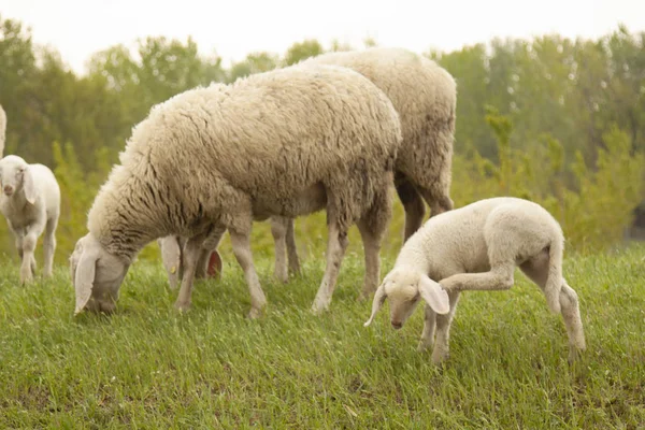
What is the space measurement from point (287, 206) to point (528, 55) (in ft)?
145

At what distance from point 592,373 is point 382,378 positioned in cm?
125

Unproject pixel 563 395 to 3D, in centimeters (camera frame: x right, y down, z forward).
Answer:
(128, 96, 825)

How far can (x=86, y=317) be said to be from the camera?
1243 centimetres

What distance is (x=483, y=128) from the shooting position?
60812mm

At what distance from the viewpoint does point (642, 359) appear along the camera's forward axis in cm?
867

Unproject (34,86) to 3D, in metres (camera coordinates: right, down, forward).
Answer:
(-7.71, -3.45, 41.69)

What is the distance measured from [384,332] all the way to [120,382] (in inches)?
67.9

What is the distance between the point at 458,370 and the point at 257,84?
4499 mm

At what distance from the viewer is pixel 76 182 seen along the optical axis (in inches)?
1361

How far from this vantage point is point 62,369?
10203 mm

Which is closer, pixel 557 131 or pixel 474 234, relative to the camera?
pixel 474 234

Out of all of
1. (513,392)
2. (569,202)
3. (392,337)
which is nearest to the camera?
(513,392)

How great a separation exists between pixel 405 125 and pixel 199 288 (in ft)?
7.80

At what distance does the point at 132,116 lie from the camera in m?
47.8

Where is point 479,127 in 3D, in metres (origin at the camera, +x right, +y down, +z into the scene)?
(6.12, -3.41, 60.44)

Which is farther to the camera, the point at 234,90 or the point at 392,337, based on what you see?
the point at 234,90

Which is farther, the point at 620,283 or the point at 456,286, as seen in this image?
the point at 620,283

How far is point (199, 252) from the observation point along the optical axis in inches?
515

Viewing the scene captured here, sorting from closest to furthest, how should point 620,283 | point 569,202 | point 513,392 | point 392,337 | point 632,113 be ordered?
point 513,392, point 392,337, point 620,283, point 569,202, point 632,113

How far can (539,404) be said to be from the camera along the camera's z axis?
26.6 ft

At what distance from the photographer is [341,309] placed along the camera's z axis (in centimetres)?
1198

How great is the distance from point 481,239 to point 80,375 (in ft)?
9.47
